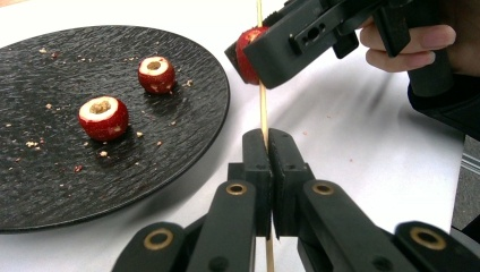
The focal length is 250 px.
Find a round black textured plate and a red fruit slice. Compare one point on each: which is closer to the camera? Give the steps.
Round black textured plate: at (73, 65), depth ≈ 22.1 cm
Red fruit slice: at (102, 112), depth ≈ 17.0 cm
Depths: 17.0 < 22.1
Answer: red fruit slice
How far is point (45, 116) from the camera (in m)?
0.18
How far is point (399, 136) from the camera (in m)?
0.20
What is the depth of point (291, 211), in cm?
7.8
